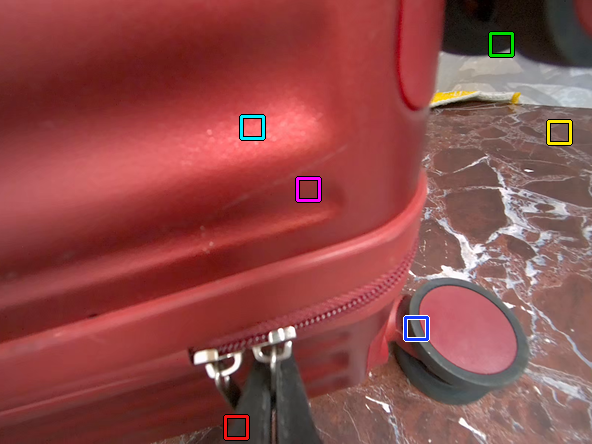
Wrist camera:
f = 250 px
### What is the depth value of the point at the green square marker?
approx. 7.3 centimetres

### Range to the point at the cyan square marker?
approx. 5.6 centimetres

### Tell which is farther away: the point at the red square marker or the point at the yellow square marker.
the point at the yellow square marker

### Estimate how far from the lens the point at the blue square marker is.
approx. 14.3 centimetres

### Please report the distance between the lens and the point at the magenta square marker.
approx. 6.4 centimetres

